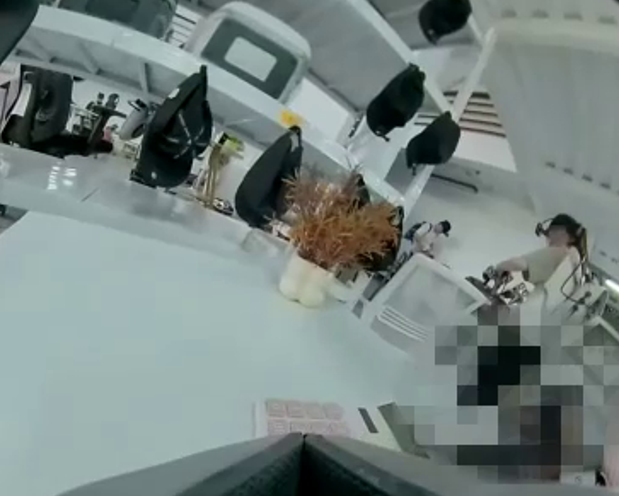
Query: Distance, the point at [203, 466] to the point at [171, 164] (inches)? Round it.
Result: Approximately 24 in.
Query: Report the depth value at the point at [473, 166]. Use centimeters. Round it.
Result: Approximately 367 cm.
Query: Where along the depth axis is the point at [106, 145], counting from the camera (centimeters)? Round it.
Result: Approximately 128 cm.
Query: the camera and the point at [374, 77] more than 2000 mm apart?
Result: No.
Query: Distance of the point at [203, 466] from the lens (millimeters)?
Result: Approximately 60 mm.
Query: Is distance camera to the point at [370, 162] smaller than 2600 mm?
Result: Yes.
